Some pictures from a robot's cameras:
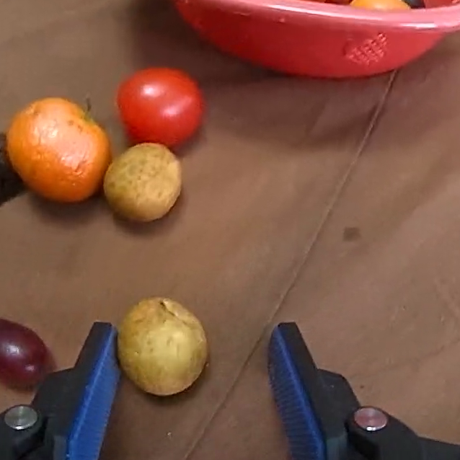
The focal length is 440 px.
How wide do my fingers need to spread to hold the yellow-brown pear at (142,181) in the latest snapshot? 2.6 centimetres
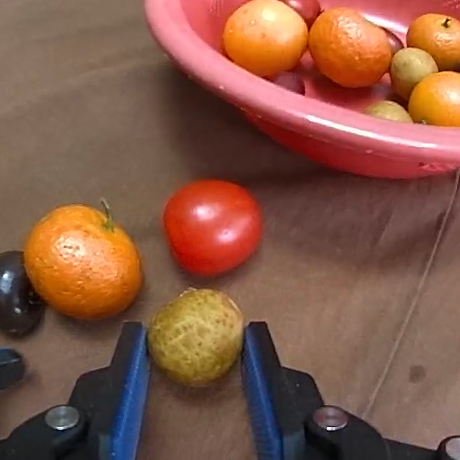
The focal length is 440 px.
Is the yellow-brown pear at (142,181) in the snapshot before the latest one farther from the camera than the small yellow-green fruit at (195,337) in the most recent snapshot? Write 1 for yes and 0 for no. 1
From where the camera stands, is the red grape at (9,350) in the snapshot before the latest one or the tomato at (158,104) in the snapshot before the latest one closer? The red grape
